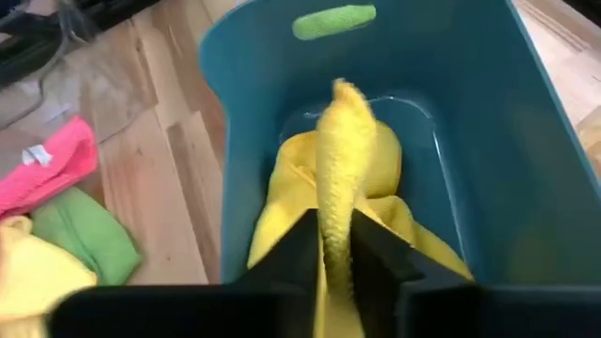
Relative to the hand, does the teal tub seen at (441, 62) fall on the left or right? Right for the teal tub seen at (441, 62).
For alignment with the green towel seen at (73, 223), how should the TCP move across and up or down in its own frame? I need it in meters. Shift 0.240m to the left and 0.099m down.
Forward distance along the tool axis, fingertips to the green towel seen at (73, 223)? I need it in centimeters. That'd be 16.4cm.
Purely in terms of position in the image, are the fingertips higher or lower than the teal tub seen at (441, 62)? In the image, the fingertips appear lower than the teal tub seen at (441, 62).
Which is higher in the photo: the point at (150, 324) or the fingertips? The fingertips are higher in the photo.
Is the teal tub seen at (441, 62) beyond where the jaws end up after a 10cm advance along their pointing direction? Yes
